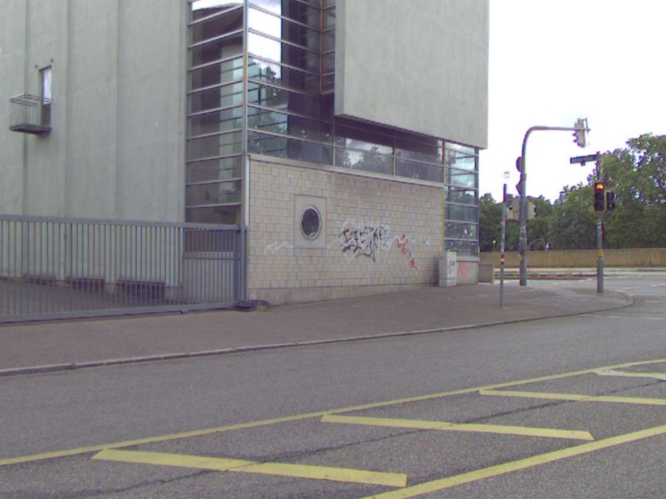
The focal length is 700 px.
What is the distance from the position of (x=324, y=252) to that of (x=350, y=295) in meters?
1.70

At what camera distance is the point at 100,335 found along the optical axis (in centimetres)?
1089

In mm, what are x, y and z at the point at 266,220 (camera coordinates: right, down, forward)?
(-1743, -723, 18132)

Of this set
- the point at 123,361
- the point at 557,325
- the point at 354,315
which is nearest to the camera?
the point at 123,361

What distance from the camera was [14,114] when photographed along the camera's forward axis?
24.6 meters

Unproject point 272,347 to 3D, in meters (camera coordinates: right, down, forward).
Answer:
(-0.93, 1.43, 10.71)

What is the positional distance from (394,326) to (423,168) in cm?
1154

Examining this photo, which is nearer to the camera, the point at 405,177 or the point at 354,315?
the point at 354,315

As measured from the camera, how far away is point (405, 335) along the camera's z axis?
1216 centimetres

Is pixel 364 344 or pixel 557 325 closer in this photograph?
pixel 364 344

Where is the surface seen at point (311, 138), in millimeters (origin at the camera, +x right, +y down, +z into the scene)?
(-610, -2945, 19370)

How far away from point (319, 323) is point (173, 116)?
27.3 ft

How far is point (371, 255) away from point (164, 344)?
11.9 metres

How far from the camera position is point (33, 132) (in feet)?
78.3

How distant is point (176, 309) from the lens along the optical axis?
1518 cm

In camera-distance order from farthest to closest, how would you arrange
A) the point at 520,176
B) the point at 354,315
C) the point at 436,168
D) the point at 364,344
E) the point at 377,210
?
the point at 520,176, the point at 436,168, the point at 377,210, the point at 354,315, the point at 364,344

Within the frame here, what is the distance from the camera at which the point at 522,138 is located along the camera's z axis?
1082 inches

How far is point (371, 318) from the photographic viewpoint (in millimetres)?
14484

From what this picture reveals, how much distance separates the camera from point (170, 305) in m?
15.5

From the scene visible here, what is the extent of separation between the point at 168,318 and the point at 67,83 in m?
12.5

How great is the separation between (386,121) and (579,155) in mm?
5947

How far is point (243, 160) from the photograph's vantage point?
57.0 ft

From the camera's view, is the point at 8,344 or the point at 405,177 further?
the point at 405,177
